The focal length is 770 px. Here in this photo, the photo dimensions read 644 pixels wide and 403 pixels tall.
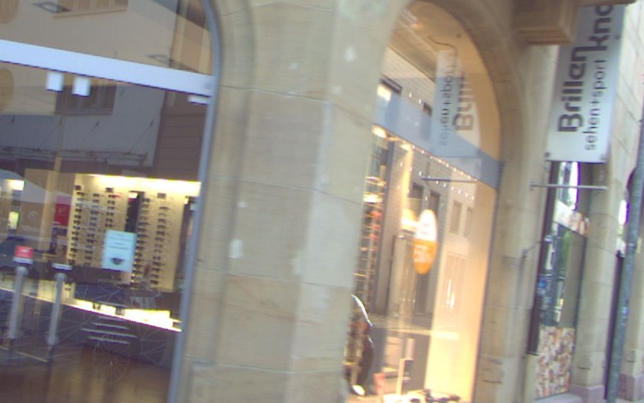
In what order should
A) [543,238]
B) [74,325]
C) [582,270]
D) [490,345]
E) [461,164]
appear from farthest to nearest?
1. [582,270]
2. [74,325]
3. [543,238]
4. [490,345]
5. [461,164]

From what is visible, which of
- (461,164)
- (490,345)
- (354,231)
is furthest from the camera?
(490,345)

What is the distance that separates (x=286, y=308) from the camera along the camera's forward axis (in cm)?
381

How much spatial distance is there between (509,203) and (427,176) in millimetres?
914

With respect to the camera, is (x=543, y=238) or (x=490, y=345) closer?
(x=490, y=345)

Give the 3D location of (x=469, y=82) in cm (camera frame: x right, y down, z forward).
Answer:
(134, -107, 770)

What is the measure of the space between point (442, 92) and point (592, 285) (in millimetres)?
4275

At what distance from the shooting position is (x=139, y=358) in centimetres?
930

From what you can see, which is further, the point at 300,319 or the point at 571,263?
the point at 571,263

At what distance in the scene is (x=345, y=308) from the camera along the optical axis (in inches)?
167

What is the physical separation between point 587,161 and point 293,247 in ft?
14.2

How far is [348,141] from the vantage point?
13.6 ft

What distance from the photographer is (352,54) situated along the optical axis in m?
4.13

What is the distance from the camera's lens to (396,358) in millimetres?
7480

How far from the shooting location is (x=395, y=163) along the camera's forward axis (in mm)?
6224

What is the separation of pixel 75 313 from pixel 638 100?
8432 millimetres

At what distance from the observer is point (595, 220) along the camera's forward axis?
11.0 metres

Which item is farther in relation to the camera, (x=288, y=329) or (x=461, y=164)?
(x=461, y=164)

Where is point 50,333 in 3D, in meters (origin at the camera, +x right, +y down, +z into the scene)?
(-3.71, 1.74, 10.07)

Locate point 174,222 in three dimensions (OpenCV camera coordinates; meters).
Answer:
(-1.85, 0.25, 9.57)

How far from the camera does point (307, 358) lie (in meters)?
3.91

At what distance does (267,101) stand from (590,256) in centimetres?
811

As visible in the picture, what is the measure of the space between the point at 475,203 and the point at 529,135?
0.74 metres
